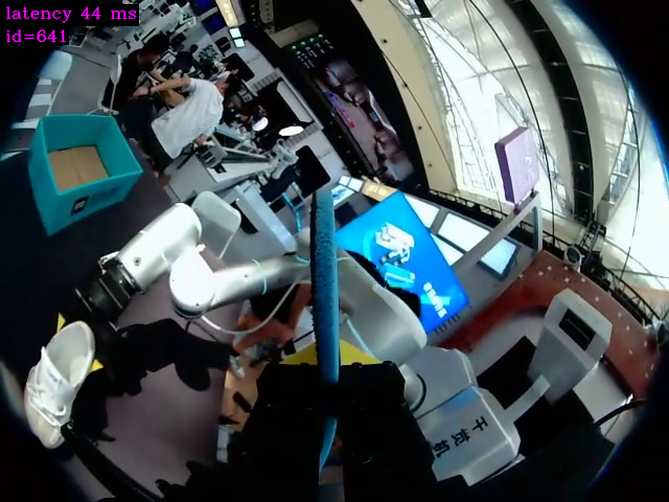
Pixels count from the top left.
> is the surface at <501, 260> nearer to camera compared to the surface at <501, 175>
No.
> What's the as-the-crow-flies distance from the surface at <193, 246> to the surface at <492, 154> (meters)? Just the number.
5.01
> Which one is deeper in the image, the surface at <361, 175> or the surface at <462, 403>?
surface at <361, 175>
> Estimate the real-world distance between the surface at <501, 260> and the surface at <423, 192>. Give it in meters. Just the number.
4.32
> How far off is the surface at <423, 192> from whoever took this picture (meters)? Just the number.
6.03
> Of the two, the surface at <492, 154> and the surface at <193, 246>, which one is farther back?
surface at <492, 154>
